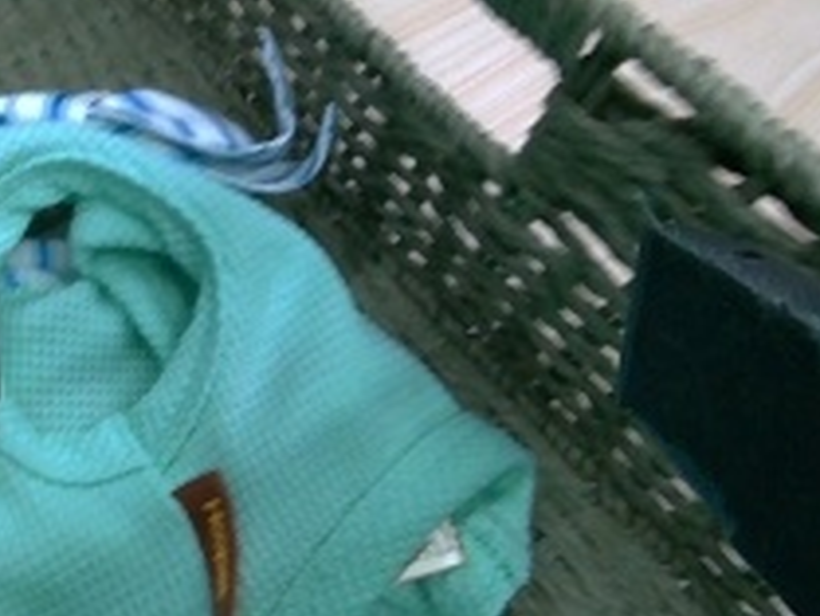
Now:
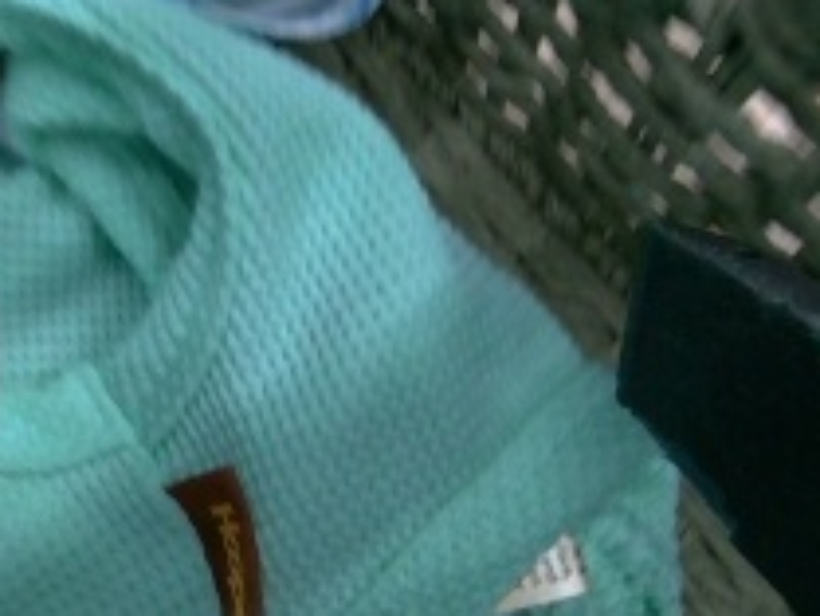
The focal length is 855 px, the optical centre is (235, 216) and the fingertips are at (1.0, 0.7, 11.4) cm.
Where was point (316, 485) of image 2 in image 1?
[277, 480]
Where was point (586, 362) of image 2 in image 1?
[461, 410]
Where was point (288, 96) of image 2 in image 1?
[261, 224]
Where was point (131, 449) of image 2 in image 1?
[148, 469]
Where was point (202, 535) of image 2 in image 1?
[197, 526]
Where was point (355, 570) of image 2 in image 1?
[303, 544]
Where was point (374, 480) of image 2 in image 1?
[316, 477]
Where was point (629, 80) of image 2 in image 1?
[472, 220]
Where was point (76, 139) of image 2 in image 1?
[119, 256]
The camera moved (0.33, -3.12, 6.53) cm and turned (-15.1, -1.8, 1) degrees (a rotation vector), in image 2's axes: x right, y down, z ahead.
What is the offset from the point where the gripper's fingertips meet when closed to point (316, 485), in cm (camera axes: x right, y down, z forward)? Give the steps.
In image 1: (277, 480)
Lens distortion: small
With the camera's turn undone = (277, 480) rotated by (15.1, 1.8, -1) degrees = (304, 246)
Parallax in y = 246 - 485 = -239 px
Pixels from centre = 246 - 216 = 30 px
Depth = (focal length * move down - pixels from centre * move ahead) / parallax = (855 * (-3.12) - 30 * 6.53) / (-239) = (-2667.6 - 195.9) / (-239) = -2863.5 / (-239) = 12.0 cm
Right of the camera = (x - centre x) * depth / focal length = (316 - 235) * 12.0 / 855 = 1.1 cm
Down from the camera = (y - centre y) * depth / focal length = (485 - 216) * 12.0 / 855 = 3.8 cm
From the fingertips = (right, down, depth) - fingertips = (1.1, 3.8, 12.0) - (1.0, 0.7, 11.4) = (0.1, 3.1, 0.6) cm
Would the fingertips close on that exact spot? no
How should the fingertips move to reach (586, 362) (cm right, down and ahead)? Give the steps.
In image 1: (461, 410)
Lens distortion: small
With the camera's turn undone = (461, 410) rotated by (15.1, 1.8, -1) degrees = (486, 178)
Parallax in y = 178 - 362 = -184 px
Pixels from centre = 178 - 216 = -38 px
Depth = (focal length * move down - pixels from centre * move ahead) / parallax = (855 * (-3.12) - (-38) * 6.53) / (-184) = (-2667.6 - (-248.14)) / (-184) = -2419.46 / (-184) = 13.1 cm
Right of the camera = (x - centre x) * depth / focal length = (586 - 235) * 13.1 / 855 = 5.4 cm
Down from the camera = (y - centre y) * depth / focal length = (362 - 216) * 13.1 / 855 = 2.2 cm
From the fingertips = (right, down, depth) - fingertips = (5.4, 2.2, 13.1) - (1.0, 0.7, 11.4) = (4.4, 1.5, 1.7) cm
Would the fingertips close on that exact spot? no
